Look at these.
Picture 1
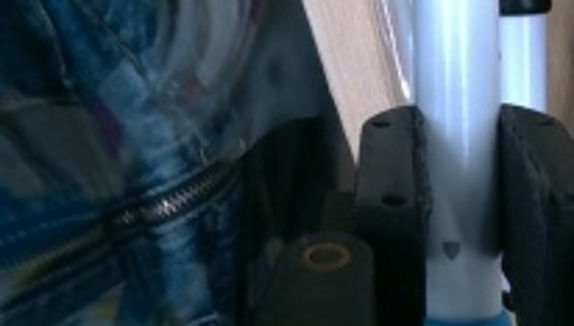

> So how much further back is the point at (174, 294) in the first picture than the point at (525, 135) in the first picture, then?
15.4 cm
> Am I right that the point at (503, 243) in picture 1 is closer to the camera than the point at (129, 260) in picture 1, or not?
yes
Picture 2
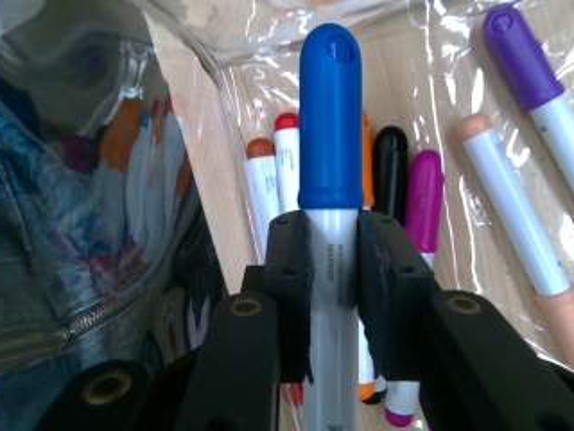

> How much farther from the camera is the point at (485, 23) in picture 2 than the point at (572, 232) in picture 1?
10.1 cm
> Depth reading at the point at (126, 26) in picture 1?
23.6 cm
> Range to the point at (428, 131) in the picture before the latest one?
10.7 cm
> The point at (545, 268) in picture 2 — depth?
17.6 cm
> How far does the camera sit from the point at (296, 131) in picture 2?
18.9 cm
